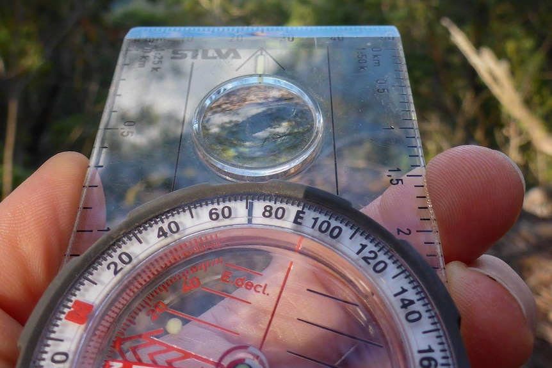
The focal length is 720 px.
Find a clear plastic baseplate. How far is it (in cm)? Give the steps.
Pixel: (260, 123)
Edge pixels: (102, 121), (417, 126)
Apparent size = √((417 - 102)² + (126 - 121)²) = 315 px
Physical size ≈ 5.5 cm
Depth = focal length × physical size / apparent size = 720 × 5.5 / 315 = 12.6 cm
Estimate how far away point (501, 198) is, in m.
0.123
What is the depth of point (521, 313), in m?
0.119
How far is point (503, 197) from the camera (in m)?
0.123
